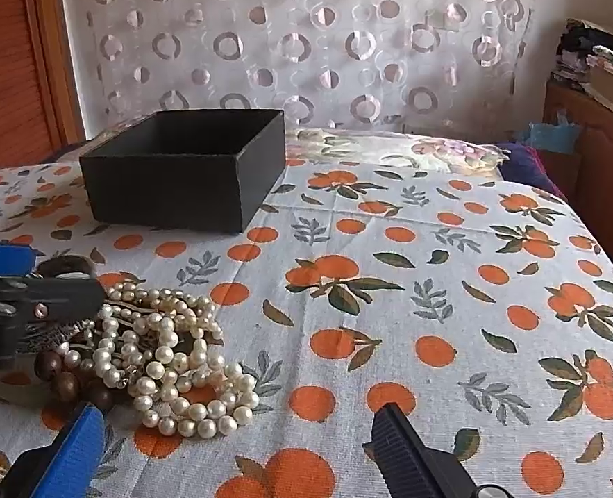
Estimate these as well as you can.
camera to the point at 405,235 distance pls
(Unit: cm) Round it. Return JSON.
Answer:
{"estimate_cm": 29}
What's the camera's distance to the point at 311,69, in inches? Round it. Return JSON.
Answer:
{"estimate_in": 78}
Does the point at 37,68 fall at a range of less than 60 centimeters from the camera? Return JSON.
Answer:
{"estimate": false}
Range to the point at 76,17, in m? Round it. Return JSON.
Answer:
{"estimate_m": 1.84}
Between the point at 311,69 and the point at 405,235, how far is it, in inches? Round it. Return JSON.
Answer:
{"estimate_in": 74}
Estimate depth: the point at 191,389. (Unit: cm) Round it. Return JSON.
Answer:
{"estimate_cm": 17}
